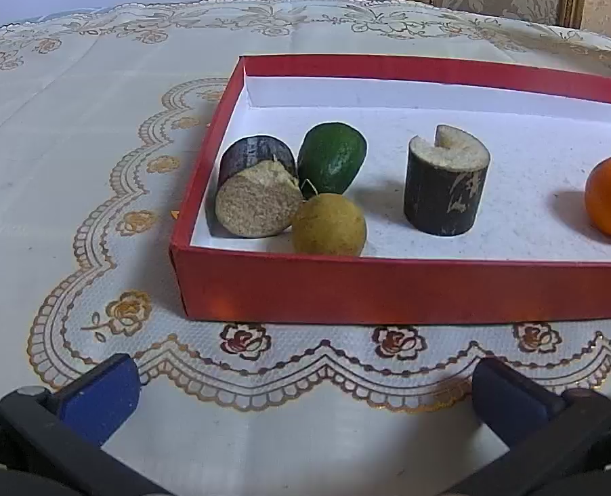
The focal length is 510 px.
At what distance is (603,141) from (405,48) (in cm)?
20.1

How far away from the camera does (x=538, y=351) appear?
162 millimetres

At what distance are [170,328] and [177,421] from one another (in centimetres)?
3.8

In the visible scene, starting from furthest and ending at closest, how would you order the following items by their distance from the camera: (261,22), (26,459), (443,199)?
(261,22) > (443,199) > (26,459)

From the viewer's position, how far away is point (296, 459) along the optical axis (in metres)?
0.132

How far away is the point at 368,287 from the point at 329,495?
0.210 ft

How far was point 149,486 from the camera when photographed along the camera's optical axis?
0.218 ft

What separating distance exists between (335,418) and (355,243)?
0.204ft

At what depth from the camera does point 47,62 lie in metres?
0.410

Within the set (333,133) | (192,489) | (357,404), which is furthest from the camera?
(333,133)

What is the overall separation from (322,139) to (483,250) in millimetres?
83

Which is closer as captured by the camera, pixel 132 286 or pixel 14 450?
pixel 14 450

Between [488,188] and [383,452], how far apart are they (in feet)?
0.496

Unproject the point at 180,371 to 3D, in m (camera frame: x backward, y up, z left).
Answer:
(-0.154, -0.039, 0.040)

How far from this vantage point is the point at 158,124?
29.5cm

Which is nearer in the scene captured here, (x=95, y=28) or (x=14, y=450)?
(x=14, y=450)

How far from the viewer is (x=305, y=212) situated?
17.8cm

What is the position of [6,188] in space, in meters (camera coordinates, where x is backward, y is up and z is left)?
(-0.241, 0.032, 0.164)

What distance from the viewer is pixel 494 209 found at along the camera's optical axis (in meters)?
0.224

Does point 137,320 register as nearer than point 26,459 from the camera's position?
No

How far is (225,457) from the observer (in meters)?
0.132

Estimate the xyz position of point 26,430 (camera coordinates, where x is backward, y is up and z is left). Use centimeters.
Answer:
(-7.7, -3.3, 5.0)

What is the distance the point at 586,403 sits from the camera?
8.6 centimetres
